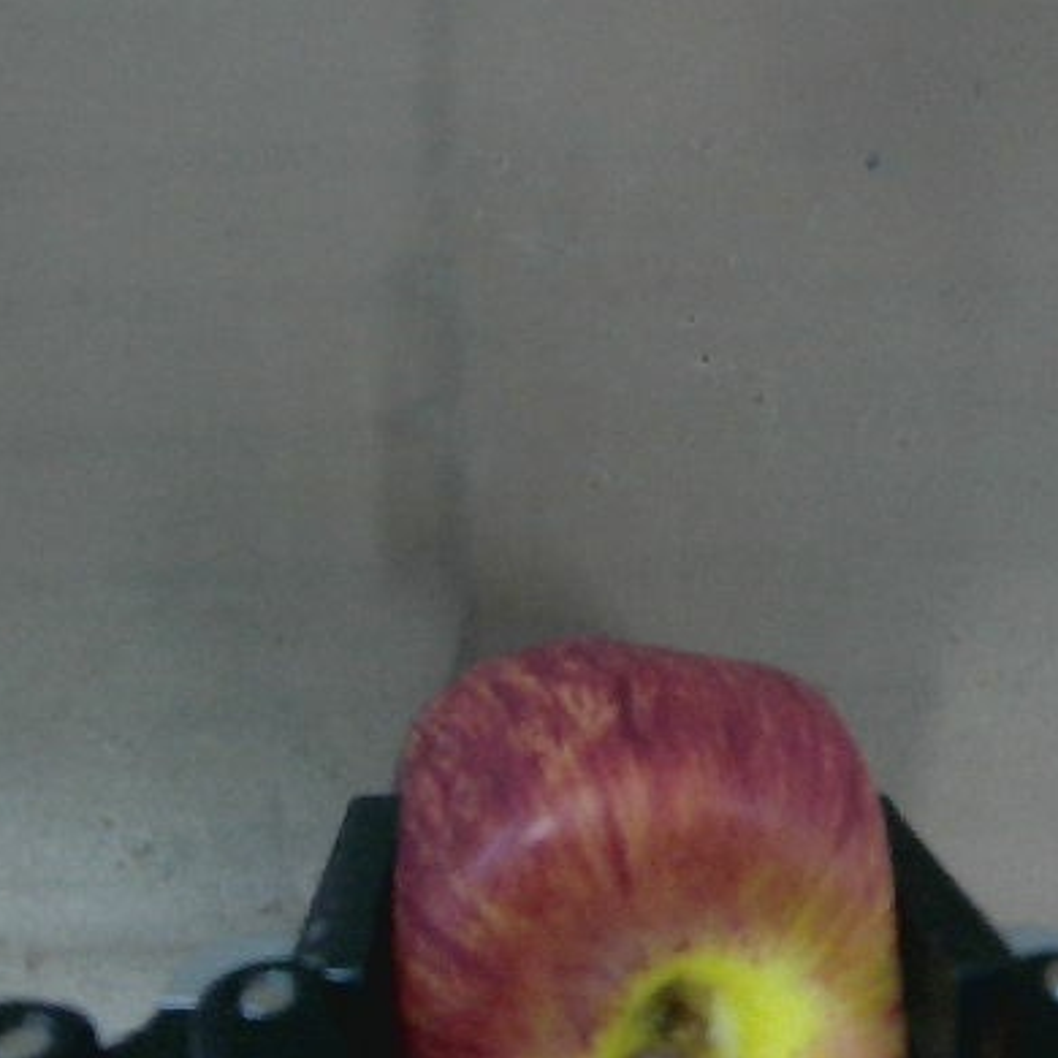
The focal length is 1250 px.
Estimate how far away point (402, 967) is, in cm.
12.4
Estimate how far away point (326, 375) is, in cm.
17.3
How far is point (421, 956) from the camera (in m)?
0.12
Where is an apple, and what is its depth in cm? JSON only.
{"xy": [644, 855], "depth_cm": 12.0}
